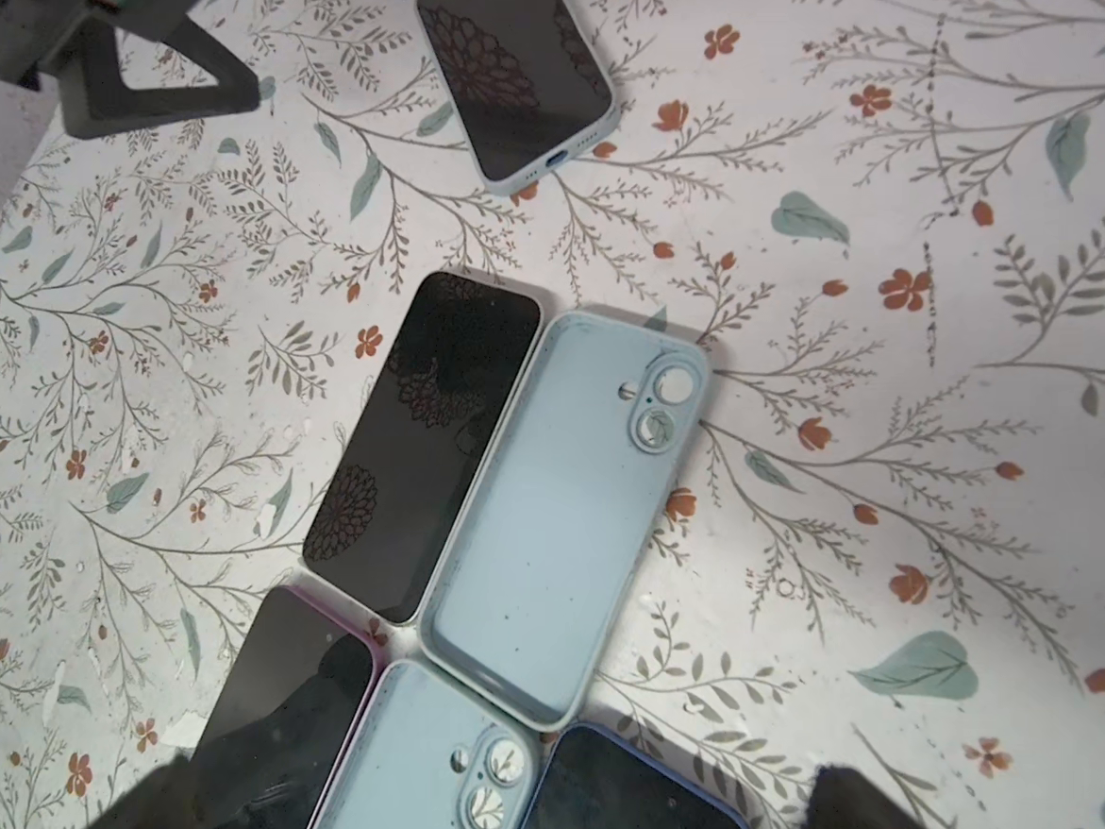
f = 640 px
If each object's y is its pixel distance from the top edge of the image, which is farther from zero, the dark phone @ [455, 358] or the black-screened phone @ [304, 668]?
the black-screened phone
If the photo is revealed on screen with an upward wipe, which of the dark phone @ [455, 358] or the black-screened phone @ [304, 668] shows up first?
the black-screened phone
